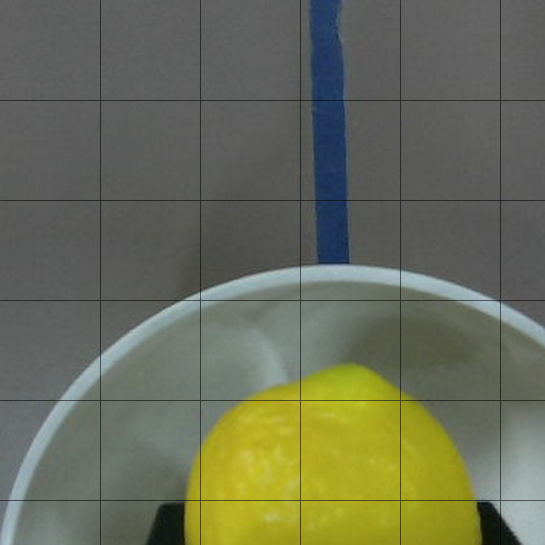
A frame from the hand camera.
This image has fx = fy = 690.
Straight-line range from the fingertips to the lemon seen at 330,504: 4.0 centimetres.
